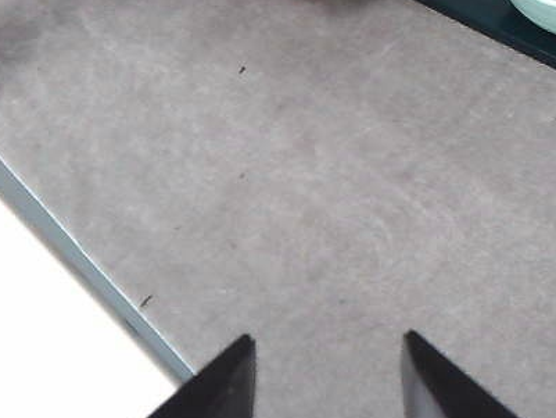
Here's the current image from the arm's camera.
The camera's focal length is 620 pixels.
The spot at (x=194, y=314) appears at a camera distance of 13.8in.
Comparing the spot at (x=416, y=104) with the spot at (x=57, y=246), the object at greater depth is the spot at (x=57, y=246).
Looking through the camera, the spot at (x=15, y=385) is about 14.8in away.
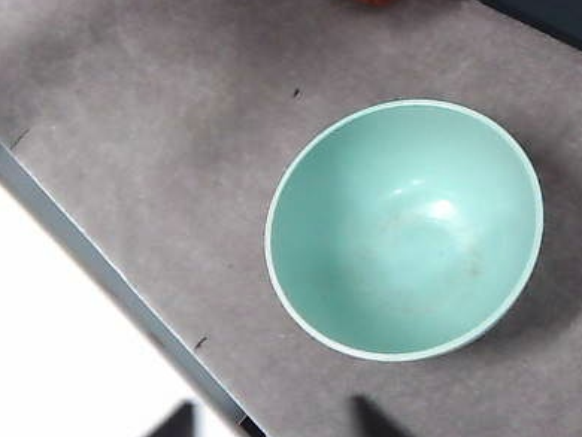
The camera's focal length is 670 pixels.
The empty teal bowl located at (x=405, y=230) appears at a camera distance of 13.5in.
Comparing the spot at (x=76, y=275) with the spot at (x=318, y=152), the object at greater depth is the spot at (x=76, y=275).
Looking through the camera, the spot at (x=408, y=218) is about 13.5in away.
